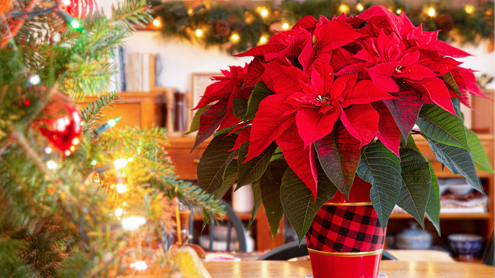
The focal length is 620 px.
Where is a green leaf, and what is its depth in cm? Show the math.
Pixel: (381, 178)
Edge pixels: (376, 142), (384, 230)
Size in the image = √((384 - 376)² + (230 - 142)²) = 88 px
Actual size ≈ 12.5 cm
Distance from the camera = focal length × actual size / size in the image = 620 × 12.5 / 88 = 88.1 cm
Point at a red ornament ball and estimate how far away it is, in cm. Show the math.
Pixel: (61, 124)
Edge pixels: (56, 92), (68, 155)
Size in the image = √((68 - 56)² + (155 - 92)²) = 64 px
Actual size ≈ 6.6 cm
Distance from the camera = focal length × actual size / size in the image = 620 × 6.6 / 64 = 63.9 cm
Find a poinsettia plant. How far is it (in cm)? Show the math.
Pixel: (341, 117)
Edge pixels: (196, 138), (483, 94)
Size in the image = √((483 - 196)² + (138 - 94)²) = 290 px
Actual size ≈ 42.4 cm
Distance from the camera = focal length × actual size / size in the image = 620 × 42.4 / 290 = 90.6 cm
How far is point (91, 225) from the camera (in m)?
0.637
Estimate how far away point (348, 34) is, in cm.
90.8
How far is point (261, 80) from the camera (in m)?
0.930
